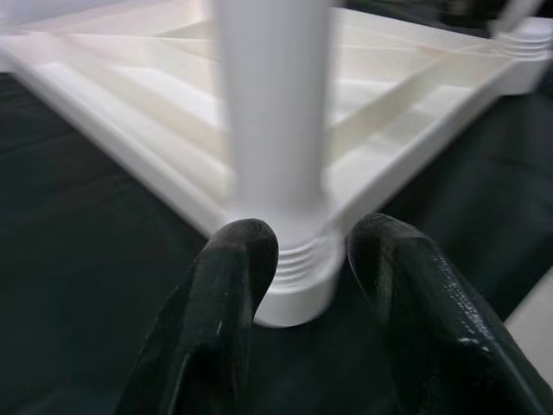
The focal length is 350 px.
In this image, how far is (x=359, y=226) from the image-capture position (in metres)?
0.097

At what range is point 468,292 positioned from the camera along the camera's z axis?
62 millimetres

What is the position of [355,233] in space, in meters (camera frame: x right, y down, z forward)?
(0.020, 0.007, 0.097)

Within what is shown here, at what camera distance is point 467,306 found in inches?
2.34

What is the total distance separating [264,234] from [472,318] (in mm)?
50

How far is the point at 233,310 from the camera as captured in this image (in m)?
0.061

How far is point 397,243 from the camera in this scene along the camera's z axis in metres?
0.075

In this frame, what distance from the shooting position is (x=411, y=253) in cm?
7.1

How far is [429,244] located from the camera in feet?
0.241

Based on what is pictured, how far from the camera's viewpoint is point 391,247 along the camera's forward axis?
7.6 centimetres

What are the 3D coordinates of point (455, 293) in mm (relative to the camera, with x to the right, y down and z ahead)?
(30, 14, 61)

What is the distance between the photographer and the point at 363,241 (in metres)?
0.091

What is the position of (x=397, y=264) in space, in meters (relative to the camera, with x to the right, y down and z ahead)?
(0.024, 0.011, 0.072)

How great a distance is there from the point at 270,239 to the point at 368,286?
0.028 m
